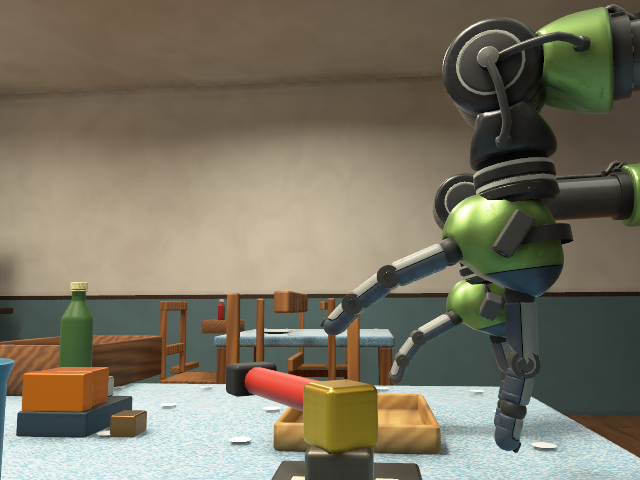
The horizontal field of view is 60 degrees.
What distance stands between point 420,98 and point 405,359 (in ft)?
15.819

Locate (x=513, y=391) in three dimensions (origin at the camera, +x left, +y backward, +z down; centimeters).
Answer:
(-13.9, -39.4, 10.9)

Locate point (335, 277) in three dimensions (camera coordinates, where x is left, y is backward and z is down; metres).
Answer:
(-0.142, -5.054, 0.344)

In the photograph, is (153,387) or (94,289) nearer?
(153,387)

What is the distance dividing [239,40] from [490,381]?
3.585 meters

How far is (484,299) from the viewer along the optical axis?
616mm

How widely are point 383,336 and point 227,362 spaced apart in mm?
1495

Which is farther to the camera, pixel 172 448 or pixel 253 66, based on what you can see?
pixel 253 66

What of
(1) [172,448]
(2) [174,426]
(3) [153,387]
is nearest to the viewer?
(1) [172,448]

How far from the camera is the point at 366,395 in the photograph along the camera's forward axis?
32.8cm

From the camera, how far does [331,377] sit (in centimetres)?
268.6

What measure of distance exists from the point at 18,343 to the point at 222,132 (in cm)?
438.7

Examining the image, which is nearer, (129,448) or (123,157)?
(129,448)

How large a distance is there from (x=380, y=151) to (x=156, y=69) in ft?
7.180

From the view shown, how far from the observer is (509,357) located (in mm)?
408

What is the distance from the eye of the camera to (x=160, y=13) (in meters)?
4.073

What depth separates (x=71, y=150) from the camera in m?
5.462

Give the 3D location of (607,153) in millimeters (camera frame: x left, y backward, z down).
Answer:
(-2586, -4951, -778)

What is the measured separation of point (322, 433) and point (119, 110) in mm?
5690

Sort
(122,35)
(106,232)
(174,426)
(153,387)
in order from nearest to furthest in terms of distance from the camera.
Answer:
(174,426), (153,387), (122,35), (106,232)

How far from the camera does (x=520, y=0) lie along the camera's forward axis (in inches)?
154.39

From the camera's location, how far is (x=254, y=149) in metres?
5.278

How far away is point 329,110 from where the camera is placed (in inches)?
206.80
